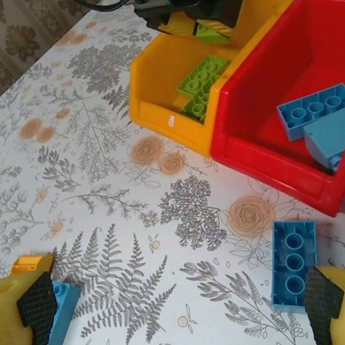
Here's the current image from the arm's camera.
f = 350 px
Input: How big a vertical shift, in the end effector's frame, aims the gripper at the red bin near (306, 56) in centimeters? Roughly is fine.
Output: Up: 1 centimeter.
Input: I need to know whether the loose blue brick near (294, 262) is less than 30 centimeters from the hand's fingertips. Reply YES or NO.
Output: YES.
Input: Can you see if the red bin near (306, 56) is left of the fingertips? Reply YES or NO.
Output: NO.
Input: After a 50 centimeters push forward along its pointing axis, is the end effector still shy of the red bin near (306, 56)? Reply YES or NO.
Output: NO.
